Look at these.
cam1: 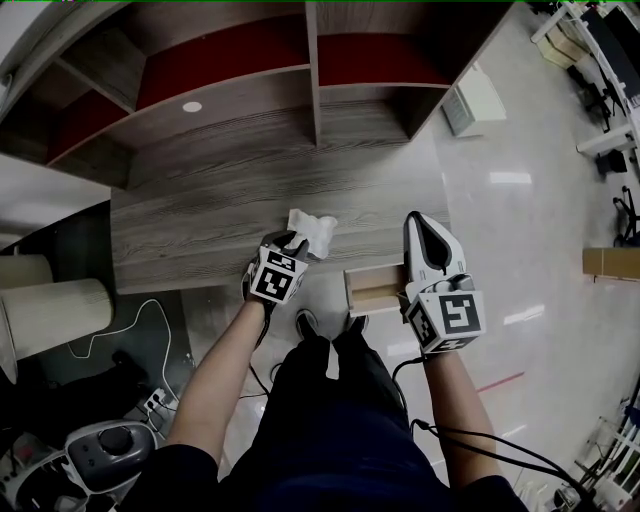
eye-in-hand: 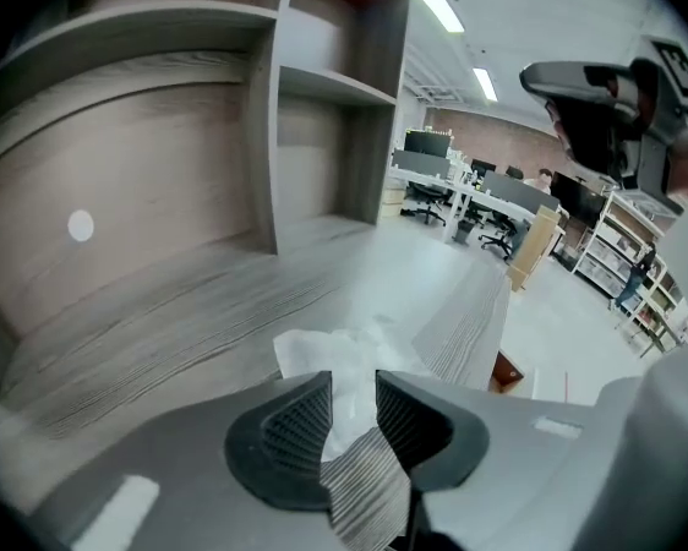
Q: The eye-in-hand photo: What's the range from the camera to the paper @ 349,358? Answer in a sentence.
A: Measured from the camera, the paper @ 349,358 is 14.8 cm away.
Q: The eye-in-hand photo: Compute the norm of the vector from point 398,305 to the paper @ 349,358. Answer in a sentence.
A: The real-world distance between point 398,305 and the paper @ 349,358 is approximately 10.1 cm.
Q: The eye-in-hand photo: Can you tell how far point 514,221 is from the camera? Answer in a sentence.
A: Point 514,221 sits 192.9 cm from the camera.
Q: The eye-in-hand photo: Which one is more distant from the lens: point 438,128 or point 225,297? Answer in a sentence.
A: Of point 438,128 and point 225,297, the one with the larger depth is point 438,128.
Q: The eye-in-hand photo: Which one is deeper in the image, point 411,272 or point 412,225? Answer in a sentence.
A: Of point 412,225 and point 411,272, the one farther from the camera is point 412,225.
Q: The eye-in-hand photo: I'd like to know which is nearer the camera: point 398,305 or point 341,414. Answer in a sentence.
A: Of point 398,305 and point 341,414, the shallower in depth is point 341,414.
